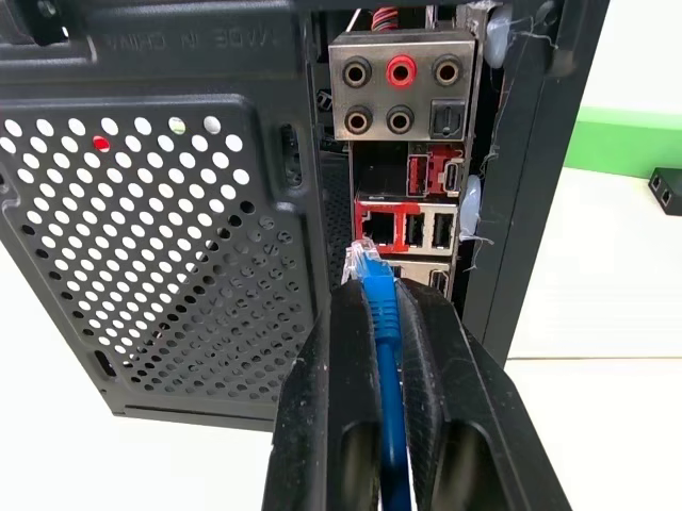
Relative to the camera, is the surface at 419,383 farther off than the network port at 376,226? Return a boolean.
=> false
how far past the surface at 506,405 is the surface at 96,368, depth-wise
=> 0.143m
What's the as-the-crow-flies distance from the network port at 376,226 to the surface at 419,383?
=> 0.079m
